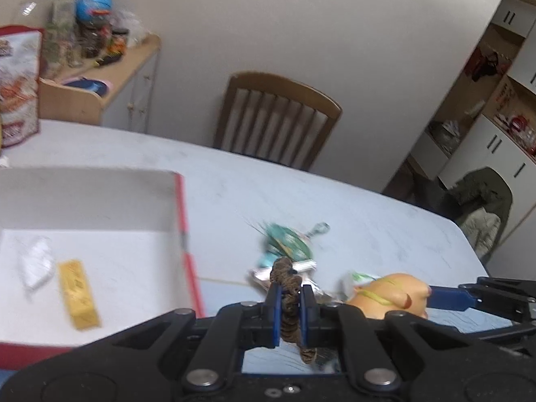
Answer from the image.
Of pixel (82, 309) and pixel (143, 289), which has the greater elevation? Pixel (82, 309).
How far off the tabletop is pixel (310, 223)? 0.0 inches.
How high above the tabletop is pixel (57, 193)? 2.7 inches.
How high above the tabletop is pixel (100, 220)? 0.9 inches.
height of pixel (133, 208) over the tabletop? 1.9 inches.
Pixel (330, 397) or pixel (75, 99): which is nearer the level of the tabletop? Pixel (75, 99).
